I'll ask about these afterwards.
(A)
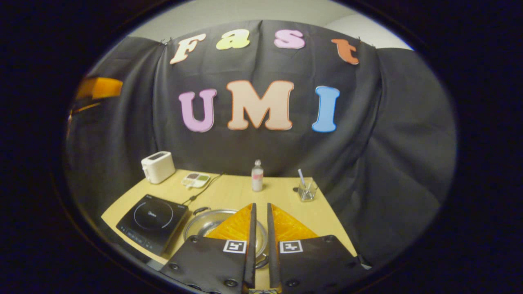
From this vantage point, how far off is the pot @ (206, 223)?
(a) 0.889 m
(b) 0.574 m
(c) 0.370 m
(c)
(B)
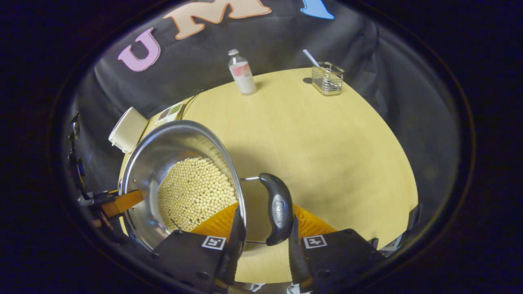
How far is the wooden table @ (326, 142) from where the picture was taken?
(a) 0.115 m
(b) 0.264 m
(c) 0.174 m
(b)
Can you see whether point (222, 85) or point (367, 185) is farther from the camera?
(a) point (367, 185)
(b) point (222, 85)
(b)
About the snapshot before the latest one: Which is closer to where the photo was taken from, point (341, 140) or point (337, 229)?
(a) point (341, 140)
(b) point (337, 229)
(b)
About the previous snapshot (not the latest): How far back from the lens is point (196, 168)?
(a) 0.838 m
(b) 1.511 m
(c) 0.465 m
(a)
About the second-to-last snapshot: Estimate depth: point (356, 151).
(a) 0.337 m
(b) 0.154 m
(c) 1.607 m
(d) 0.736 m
(d)
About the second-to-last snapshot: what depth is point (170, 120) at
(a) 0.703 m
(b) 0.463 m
(a)
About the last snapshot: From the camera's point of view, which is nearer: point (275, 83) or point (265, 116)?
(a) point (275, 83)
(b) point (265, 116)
(b)
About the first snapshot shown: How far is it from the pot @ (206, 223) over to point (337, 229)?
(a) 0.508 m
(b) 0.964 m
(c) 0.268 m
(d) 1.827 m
(a)
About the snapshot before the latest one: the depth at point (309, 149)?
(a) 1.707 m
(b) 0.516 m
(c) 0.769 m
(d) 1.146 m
(c)
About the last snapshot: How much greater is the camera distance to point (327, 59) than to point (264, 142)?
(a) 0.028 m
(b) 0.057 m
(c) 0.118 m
(c)
